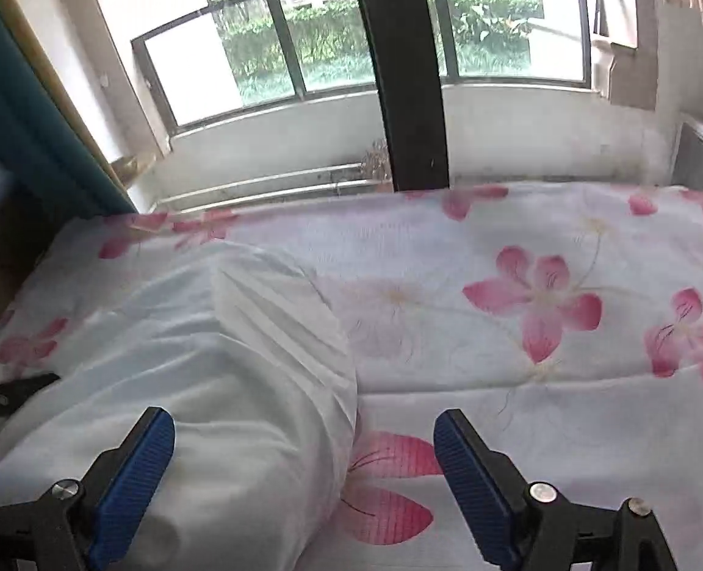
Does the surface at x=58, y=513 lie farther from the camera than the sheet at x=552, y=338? No.
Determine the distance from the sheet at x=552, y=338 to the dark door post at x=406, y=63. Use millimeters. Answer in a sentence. The straight-line distance between the sheet at x=552, y=338 and the dark door post at x=406, y=63 is 324 mm.
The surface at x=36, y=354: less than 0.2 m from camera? No.
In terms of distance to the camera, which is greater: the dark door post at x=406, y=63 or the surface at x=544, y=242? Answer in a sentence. Comparing the dark door post at x=406, y=63 with the surface at x=544, y=242, the object at greater depth is the dark door post at x=406, y=63.
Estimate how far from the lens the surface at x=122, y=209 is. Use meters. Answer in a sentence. The surface at x=122, y=209 sits 0.444 m from the camera.
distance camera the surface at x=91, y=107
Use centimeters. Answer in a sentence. The camera sees the surface at x=91, y=107 at a depth of 135.7 cm.
